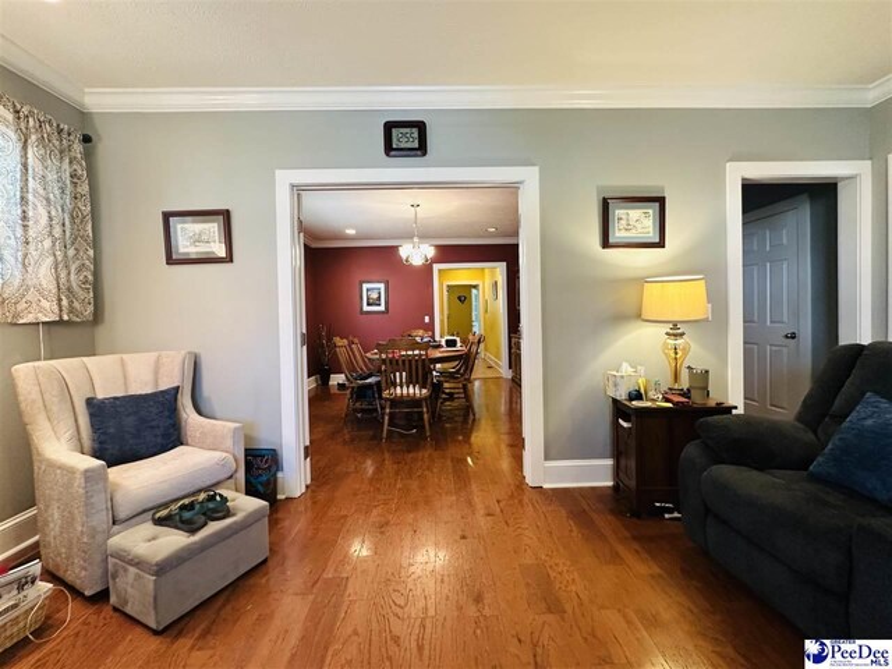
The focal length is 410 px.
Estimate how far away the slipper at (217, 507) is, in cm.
174.7
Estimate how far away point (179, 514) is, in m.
1.68
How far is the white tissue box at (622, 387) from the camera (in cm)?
250.8
